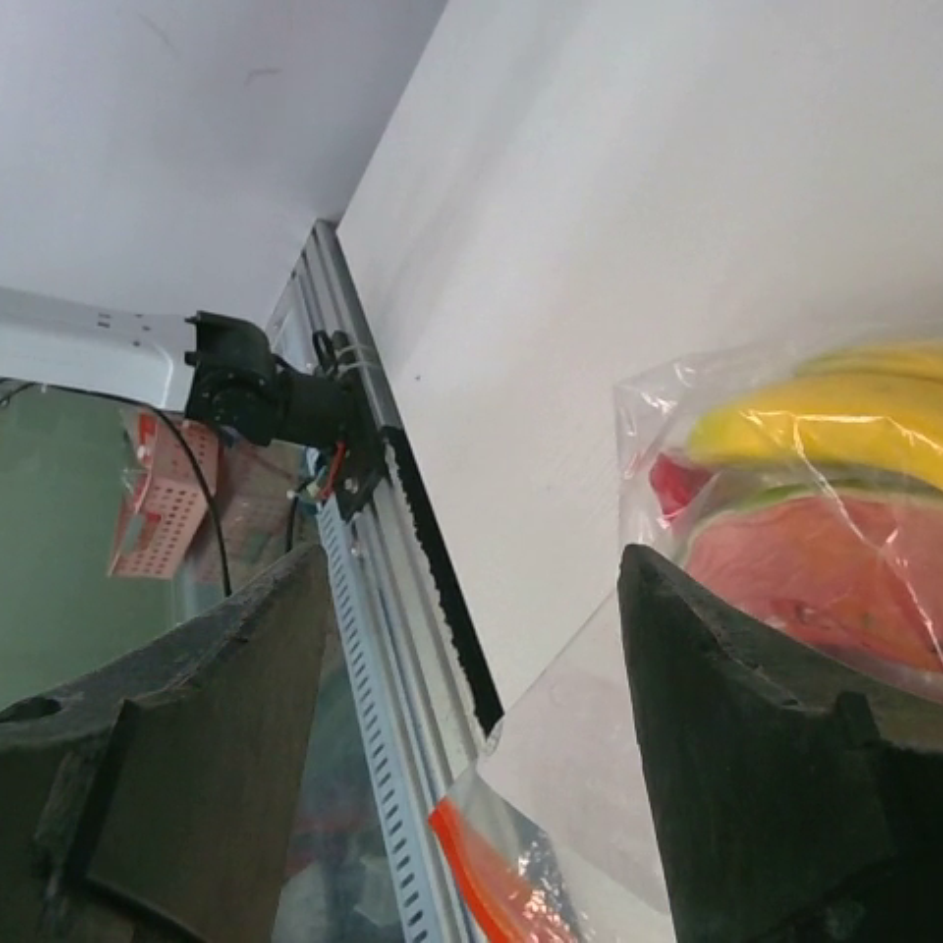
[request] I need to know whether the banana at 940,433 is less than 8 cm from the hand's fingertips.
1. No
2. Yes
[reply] 1.
